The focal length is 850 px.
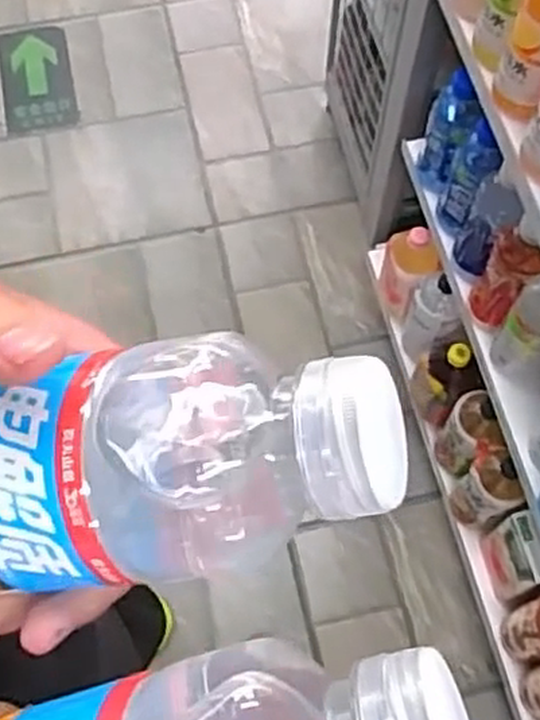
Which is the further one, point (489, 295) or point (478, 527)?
point (478, 527)

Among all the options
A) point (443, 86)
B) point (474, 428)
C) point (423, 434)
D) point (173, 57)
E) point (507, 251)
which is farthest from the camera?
point (173, 57)

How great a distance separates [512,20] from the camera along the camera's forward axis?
82.7cm

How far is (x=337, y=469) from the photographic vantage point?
21.4cm

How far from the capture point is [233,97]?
5.877 feet

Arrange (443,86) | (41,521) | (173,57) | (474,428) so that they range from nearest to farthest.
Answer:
(41,521)
(443,86)
(474,428)
(173,57)

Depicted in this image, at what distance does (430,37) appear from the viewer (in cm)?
109.9

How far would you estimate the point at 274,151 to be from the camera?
1.754 meters

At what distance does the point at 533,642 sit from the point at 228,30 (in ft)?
4.573

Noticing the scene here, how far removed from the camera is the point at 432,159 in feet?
3.814

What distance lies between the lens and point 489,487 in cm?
120.2

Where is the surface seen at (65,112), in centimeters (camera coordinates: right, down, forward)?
(-43.1, -52.1, 177.2)

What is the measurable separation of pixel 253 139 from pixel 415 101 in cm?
60.5

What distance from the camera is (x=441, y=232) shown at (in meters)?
1.169

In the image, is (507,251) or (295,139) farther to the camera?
(295,139)

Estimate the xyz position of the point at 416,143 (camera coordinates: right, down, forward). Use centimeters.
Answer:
(21.5, -31.7, 122.2)

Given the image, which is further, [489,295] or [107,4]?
[107,4]

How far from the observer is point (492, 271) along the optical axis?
3.398ft

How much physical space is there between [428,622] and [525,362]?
1.778ft

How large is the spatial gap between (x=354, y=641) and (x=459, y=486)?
0.974 ft

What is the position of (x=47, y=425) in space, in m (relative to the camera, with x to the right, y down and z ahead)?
(-0.056, 0.016, 0.218)

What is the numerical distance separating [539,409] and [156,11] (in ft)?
4.372

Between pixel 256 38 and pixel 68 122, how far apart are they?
46.2 cm
